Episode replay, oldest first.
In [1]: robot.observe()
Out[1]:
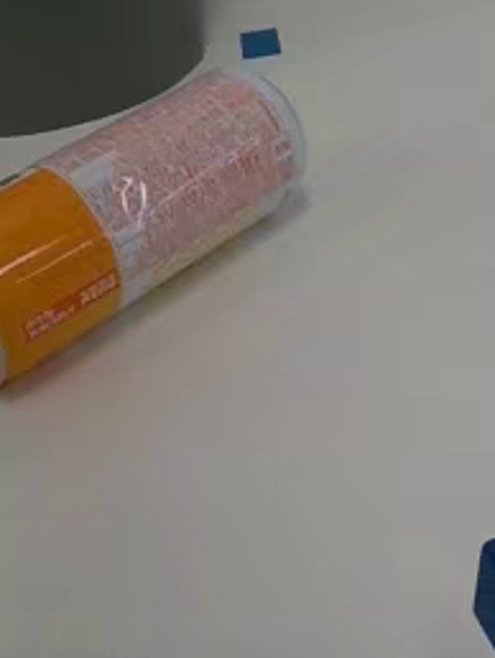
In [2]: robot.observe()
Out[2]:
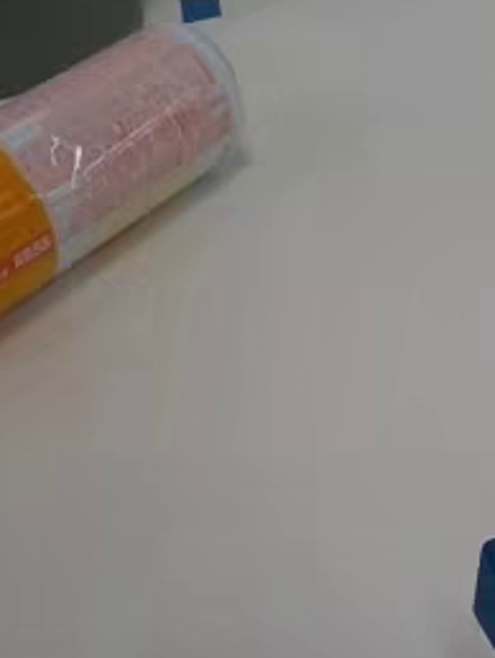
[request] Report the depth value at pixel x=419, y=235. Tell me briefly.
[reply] It's roughly 30.0 centimeters from the lens.
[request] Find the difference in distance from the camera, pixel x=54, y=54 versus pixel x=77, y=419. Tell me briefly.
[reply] Around 18.0 centimeters, I think.
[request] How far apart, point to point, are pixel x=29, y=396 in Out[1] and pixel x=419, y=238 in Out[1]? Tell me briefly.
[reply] They're about 13.7 centimeters apart.
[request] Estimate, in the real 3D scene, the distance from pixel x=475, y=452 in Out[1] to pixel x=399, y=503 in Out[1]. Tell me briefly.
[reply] Looks like 2.5 centimeters.
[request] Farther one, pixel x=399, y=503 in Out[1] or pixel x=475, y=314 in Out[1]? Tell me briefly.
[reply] Pixel x=475, y=314 in Out[1] lies farther out.
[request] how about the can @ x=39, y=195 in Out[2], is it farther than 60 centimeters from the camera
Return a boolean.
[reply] false
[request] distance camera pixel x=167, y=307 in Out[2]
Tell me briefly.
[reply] Estimated at 28.7 centimeters.
